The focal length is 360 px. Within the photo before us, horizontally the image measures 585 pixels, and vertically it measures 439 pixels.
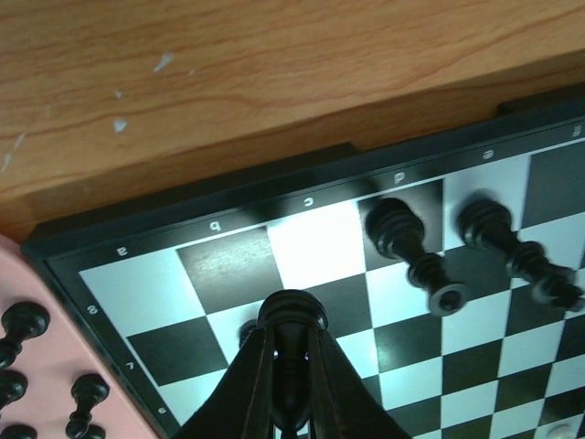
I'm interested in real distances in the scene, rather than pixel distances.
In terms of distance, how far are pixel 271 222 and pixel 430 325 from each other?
0.090m

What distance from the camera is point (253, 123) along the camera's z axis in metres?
0.120

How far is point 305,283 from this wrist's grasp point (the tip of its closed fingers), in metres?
0.042

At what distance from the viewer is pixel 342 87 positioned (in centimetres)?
11.9

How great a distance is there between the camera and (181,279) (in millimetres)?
126

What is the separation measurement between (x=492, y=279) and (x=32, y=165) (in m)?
0.178

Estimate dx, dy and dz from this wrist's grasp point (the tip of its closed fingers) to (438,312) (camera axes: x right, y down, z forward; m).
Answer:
(0.040, -0.009, 0.003)

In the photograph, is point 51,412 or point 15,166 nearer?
point 15,166

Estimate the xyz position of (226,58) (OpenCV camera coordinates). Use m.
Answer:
(-0.019, -0.050, 0.109)

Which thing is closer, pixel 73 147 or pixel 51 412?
pixel 73 147

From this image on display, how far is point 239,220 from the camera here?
0.387ft

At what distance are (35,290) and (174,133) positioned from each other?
0.269 feet

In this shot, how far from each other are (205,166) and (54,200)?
0.053 m

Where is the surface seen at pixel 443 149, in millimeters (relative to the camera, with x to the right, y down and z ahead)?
(51, -24, 117)

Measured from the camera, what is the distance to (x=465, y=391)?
18.8 cm

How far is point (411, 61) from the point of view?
0.118m

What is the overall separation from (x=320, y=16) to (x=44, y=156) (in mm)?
98

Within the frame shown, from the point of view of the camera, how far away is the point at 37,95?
0.106 m

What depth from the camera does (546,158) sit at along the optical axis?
0.410ft

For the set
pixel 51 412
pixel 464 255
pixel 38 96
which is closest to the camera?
pixel 38 96

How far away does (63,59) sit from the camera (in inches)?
4.03

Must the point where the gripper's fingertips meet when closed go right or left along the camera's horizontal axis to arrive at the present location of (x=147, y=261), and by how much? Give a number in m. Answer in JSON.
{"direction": "left", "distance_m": 0.048}

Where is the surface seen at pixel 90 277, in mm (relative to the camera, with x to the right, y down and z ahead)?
(-67, 19, 120)

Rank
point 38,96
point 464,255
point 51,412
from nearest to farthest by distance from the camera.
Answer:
point 38,96, point 464,255, point 51,412

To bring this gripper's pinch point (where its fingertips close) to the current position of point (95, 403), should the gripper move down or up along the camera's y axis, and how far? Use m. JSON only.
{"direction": "down", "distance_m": 0.045}

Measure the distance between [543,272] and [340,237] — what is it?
0.061 meters

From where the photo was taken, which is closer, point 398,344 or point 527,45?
point 527,45
